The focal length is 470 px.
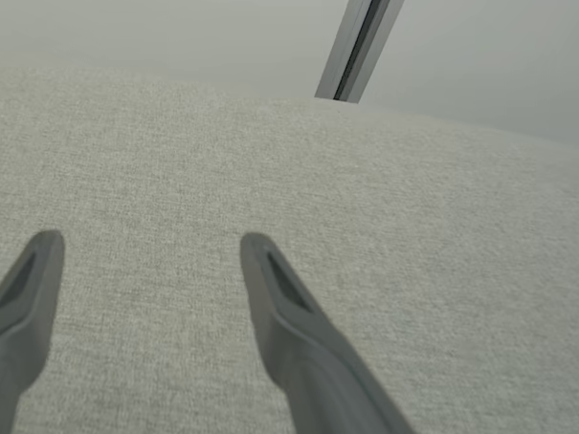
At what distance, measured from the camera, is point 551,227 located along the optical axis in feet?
0.995

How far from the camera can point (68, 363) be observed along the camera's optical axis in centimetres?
14.8

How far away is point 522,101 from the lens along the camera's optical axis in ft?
2.591

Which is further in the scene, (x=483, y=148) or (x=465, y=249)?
(x=483, y=148)

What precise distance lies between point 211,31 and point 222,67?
0.054m

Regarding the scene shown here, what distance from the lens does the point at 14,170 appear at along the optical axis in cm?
21.7

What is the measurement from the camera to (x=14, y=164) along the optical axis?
221 millimetres

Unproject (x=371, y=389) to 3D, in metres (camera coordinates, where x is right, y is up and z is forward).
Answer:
(0.011, -0.024, 0.072)

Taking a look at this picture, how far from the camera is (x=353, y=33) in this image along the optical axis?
2.244 feet

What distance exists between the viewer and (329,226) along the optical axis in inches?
9.86

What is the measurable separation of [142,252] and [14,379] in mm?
129

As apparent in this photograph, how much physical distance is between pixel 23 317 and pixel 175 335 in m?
0.103

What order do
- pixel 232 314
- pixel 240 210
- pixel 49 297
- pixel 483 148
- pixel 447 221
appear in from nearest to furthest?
pixel 49 297
pixel 232 314
pixel 240 210
pixel 447 221
pixel 483 148

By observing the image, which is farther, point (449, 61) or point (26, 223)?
point (449, 61)

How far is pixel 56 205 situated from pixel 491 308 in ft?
0.663

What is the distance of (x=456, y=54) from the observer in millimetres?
731

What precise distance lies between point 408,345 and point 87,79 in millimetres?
279

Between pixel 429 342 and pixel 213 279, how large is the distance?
8.9 centimetres

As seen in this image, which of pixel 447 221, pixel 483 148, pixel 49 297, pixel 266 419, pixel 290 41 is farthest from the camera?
pixel 290 41

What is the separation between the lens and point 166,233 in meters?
0.212

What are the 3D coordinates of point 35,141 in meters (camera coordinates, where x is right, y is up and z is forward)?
(-0.142, 0.044, 0.244)

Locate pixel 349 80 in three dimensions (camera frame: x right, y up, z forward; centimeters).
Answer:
(8.7, 20.6, 75.4)

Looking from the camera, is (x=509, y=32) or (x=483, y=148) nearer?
(x=483, y=148)
